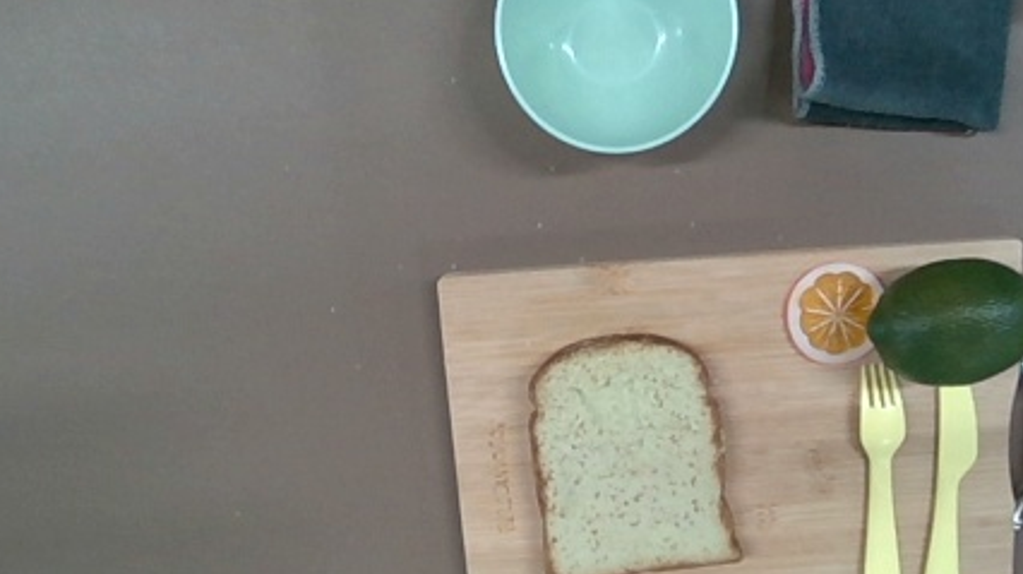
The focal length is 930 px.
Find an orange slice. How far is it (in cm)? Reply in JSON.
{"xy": [834, 296], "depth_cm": 52.0}
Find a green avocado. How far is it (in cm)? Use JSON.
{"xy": [956, 320], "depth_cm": 46.6}
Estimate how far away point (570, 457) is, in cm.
54.2
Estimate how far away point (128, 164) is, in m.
0.528
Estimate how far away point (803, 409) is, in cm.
53.7
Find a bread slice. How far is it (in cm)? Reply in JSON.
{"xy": [627, 419], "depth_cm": 53.7}
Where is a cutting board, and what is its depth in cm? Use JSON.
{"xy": [786, 407], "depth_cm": 53.7}
